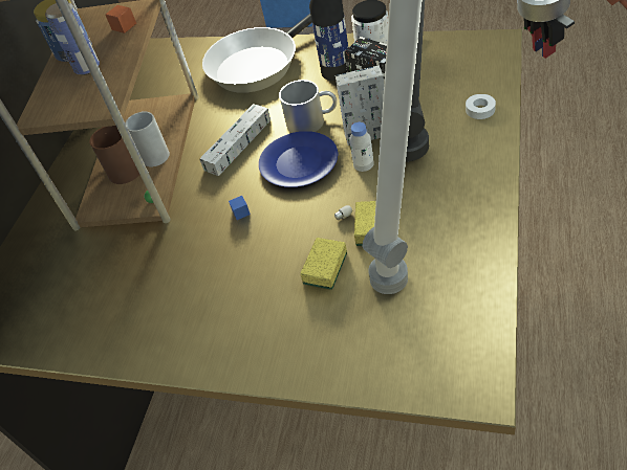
The sponge at (x=324, y=263) lies at roughly 4.1 ft from the camera.
Looking at the spot at pixel (x=176, y=173) and the spot at pixel (x=416, y=39), what sits nearer the lens is the spot at pixel (x=416, y=39).
In this image, the depth of the box at (x=235, y=139) is roughly 4.9 ft.
The mug at (x=114, y=155) lies at roughly 4.7 ft from the camera.
The spot at pixel (x=511, y=35) is farther from the camera than the spot at pixel (x=362, y=96) by 0.9 ft.
Of the spot at pixel (x=117, y=388) and the spot at pixel (x=328, y=75), the one farther from the camera is the spot at pixel (x=117, y=388).
The spot at pixel (x=415, y=45) has a depth from the camera of 3.0 ft.
